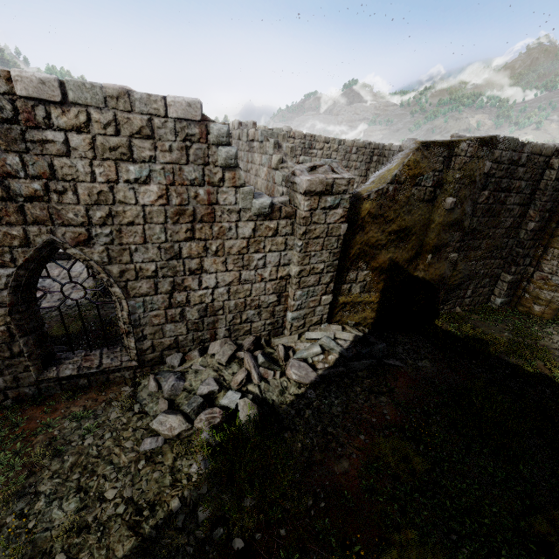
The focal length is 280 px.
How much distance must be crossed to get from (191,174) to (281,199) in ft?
7.63

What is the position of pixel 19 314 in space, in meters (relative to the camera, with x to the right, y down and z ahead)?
(-5.34, 0.73, 5.75)

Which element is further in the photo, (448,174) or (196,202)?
(448,174)

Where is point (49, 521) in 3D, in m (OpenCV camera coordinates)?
(-3.60, 3.78, 4.37)

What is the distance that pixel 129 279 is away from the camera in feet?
20.4

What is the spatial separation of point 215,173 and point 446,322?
982 cm

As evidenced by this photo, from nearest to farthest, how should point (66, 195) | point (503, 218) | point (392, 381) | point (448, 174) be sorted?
point (66, 195) → point (392, 381) → point (448, 174) → point (503, 218)

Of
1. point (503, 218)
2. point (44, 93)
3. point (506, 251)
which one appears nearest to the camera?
point (44, 93)

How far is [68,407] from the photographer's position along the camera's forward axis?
6359mm

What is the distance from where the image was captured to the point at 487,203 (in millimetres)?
9414

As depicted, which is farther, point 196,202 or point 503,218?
point 503,218

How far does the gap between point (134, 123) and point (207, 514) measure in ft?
22.4

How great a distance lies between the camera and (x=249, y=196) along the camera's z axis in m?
6.31

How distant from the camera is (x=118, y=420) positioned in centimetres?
609

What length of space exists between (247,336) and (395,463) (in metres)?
4.57

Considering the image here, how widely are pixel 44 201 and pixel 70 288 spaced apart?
27.3 ft

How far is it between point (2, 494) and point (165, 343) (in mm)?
3620

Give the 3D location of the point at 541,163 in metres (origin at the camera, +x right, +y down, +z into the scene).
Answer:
(9.02, -3.99, 9.63)

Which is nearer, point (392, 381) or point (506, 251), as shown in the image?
point (392, 381)

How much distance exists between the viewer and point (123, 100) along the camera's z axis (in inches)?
193

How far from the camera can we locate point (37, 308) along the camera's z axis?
608cm

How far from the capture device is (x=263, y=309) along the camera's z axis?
787 centimetres

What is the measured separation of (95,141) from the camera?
5.02m
